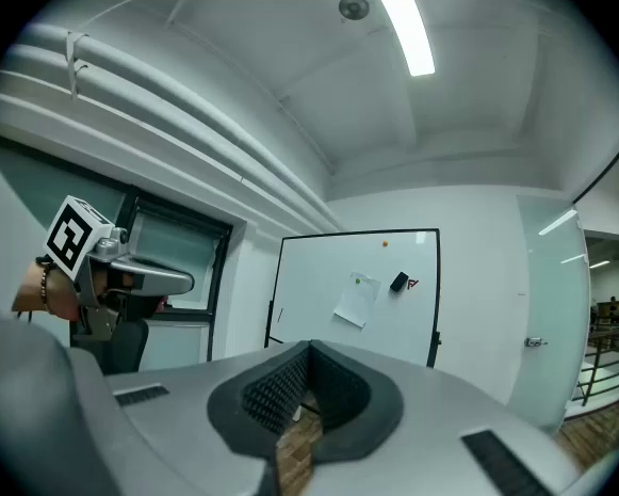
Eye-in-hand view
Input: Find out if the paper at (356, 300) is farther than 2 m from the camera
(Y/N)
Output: N
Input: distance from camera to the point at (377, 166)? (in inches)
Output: approximately 79.8 in
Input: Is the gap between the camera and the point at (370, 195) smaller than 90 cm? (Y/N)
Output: N
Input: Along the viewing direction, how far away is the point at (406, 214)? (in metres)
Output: approximately 1.599 m
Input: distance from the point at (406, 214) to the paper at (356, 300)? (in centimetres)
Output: approximately 122.1 cm
